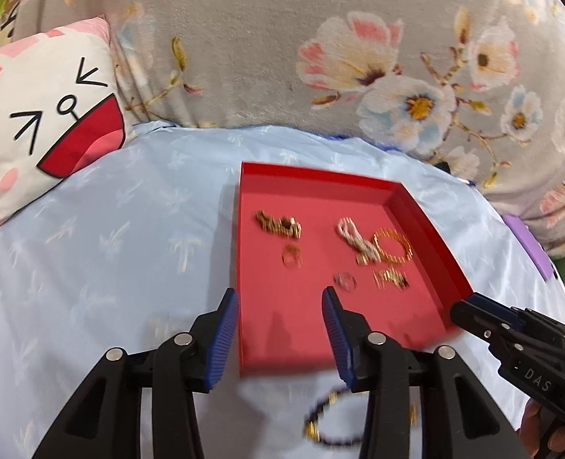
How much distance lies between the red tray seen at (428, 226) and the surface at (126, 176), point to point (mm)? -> Somewhere around 431 mm.
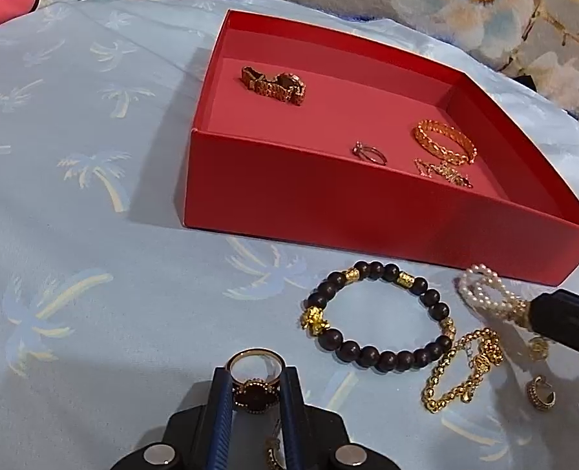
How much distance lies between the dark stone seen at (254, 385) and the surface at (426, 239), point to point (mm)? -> Somewhere around 110 mm.
